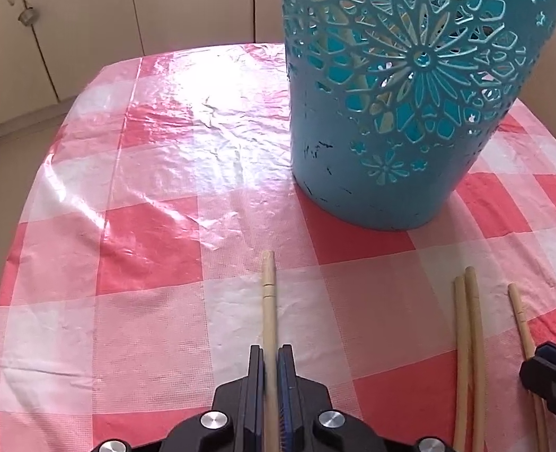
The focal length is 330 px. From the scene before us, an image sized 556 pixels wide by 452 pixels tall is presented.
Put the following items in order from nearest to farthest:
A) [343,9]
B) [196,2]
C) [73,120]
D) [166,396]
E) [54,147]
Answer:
[343,9]
[166,396]
[54,147]
[73,120]
[196,2]

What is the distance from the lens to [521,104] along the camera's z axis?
30.7 cm

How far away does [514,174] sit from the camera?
0.707ft

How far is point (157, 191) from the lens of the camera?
18.0 centimetres

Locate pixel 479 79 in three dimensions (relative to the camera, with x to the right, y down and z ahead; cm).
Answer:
(7.0, -5.4, 9.0)

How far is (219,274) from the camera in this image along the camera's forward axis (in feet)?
0.486

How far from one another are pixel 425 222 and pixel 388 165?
58mm

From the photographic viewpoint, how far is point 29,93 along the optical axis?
0.892 m

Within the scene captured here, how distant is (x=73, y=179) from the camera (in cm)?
18.3

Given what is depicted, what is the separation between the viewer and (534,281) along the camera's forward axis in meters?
0.153

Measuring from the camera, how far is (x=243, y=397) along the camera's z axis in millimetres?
86

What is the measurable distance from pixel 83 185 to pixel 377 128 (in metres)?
0.172

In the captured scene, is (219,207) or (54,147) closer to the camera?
(219,207)

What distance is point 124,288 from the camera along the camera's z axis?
0.140m

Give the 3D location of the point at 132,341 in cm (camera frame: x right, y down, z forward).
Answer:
(-6.3, 4.8, 12.4)

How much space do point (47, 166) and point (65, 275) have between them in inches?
4.02

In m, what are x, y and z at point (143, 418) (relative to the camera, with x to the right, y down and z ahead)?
(-0.053, 0.074, 0.104)

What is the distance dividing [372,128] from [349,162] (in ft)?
0.075

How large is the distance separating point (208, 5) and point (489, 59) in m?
1.033

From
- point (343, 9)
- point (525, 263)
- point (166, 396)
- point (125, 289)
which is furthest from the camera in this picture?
point (525, 263)

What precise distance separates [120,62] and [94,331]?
299 millimetres

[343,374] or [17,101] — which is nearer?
[343,374]

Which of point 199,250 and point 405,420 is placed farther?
point 199,250
